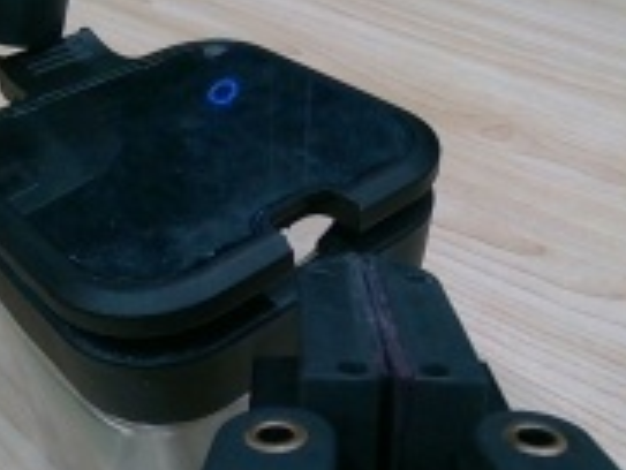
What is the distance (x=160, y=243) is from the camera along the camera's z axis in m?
0.115

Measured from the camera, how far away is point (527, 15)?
39.4 centimetres

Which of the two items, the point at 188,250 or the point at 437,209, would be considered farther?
the point at 437,209

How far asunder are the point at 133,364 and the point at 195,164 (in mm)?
40

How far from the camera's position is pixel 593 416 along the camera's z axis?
19.9cm

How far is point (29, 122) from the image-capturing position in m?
0.141

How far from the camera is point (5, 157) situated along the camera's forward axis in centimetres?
13.2

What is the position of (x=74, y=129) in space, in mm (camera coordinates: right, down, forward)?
(-44, -19, 139)

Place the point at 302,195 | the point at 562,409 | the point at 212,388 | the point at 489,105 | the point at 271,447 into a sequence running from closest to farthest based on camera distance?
1. the point at 271,447
2. the point at 212,388
3. the point at 302,195
4. the point at 562,409
5. the point at 489,105

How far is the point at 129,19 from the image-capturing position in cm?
38.6

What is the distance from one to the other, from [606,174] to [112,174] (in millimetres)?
214

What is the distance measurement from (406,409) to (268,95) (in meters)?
0.089

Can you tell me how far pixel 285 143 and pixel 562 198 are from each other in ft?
0.549

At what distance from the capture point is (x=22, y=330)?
0.417ft

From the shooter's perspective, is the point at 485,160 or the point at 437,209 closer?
the point at 437,209

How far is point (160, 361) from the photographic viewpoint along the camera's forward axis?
107mm

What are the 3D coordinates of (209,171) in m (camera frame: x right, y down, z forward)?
(-0.018, -0.011, 0.130)

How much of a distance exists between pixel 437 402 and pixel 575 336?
0.530ft

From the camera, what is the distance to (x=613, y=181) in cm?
28.2

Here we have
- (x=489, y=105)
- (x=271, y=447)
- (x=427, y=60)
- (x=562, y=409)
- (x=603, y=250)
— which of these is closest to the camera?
(x=271, y=447)

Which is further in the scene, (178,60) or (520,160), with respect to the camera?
(520,160)

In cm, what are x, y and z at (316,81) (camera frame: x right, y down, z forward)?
(0.1, -3.0, 15.3)

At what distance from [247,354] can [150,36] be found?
0.303 metres
